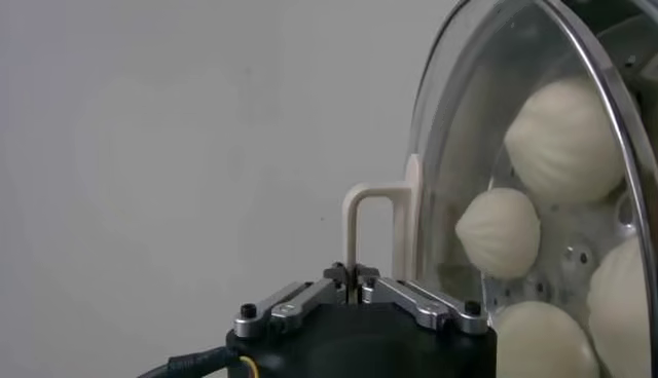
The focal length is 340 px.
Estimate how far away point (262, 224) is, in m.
0.562
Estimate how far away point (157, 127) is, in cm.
54.8
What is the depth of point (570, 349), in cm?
21.0
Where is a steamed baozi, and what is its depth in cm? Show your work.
Location: (497, 228)
Opposite edges: (481, 194), (522, 274)
Size in pixels = √((522 − 481)² + (274 − 194)²) = 90 px
Physical size ≈ 7.2 cm
Depth = focal length × physical size / size in pixels = 340 × 7.2 / 90 = 27.2 cm
